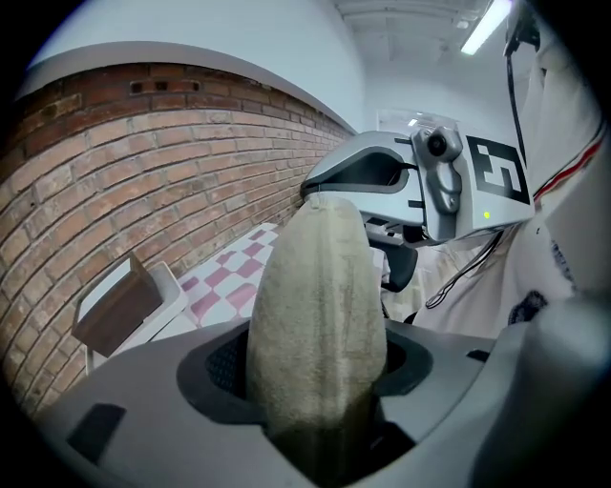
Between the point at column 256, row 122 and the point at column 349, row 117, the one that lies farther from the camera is the point at column 349, row 117.
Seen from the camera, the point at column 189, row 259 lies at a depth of 44cm.
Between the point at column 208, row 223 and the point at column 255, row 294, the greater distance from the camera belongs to the point at column 208, row 223.
